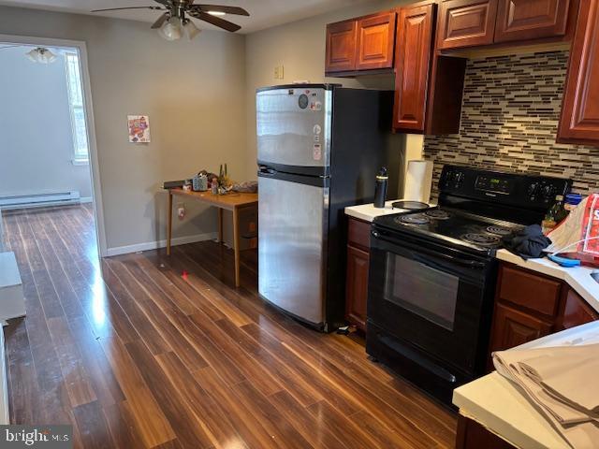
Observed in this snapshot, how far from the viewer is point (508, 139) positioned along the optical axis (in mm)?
2400

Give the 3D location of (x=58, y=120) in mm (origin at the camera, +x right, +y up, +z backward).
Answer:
(-3773, 1634, -6688)

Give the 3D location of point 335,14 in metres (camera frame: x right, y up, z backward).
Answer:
(0.29, 1.71, -3.47)

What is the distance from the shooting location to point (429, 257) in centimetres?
211

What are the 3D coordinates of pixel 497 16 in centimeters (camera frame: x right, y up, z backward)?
(94, 99, -203)

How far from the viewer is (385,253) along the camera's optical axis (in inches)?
92.8

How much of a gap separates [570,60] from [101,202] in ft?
13.3

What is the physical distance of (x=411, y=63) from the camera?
2477 mm

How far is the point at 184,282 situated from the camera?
3.80 m

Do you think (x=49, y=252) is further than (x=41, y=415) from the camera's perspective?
Yes

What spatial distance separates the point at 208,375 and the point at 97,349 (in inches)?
31.1

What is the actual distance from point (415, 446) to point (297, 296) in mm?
1293

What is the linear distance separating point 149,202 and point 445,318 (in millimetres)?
3495

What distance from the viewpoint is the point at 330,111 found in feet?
8.36

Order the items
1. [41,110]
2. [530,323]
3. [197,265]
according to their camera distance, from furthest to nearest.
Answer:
[41,110]
[197,265]
[530,323]

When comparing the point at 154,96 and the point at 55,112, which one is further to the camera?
the point at 55,112

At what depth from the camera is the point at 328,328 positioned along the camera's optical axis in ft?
9.54

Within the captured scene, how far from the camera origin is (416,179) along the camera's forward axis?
2.75 meters

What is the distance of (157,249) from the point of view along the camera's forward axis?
472 cm

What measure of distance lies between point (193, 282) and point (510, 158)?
8.82 feet

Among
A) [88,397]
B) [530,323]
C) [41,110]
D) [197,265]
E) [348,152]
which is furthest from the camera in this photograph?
[41,110]

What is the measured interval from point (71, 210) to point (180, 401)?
5417 mm

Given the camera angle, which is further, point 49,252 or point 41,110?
point 41,110
